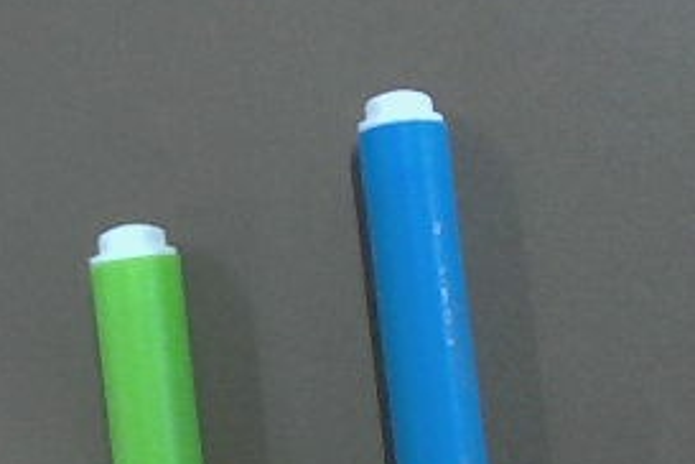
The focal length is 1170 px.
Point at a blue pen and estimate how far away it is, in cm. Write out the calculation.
Position in the image: (423, 307)
Endpoints: (394, 445), (482, 434)
Size in pixels = √((482 - 394)² + (445 - 434)²) = 89 px
Physical size ≈ 1.5 cm
Distance from the camera = focal length × physical size / size in pixels = 1170 × 1.5 / 89 = 19.7 cm
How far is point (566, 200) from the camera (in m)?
0.21
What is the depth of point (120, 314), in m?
0.20
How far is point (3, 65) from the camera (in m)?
0.23
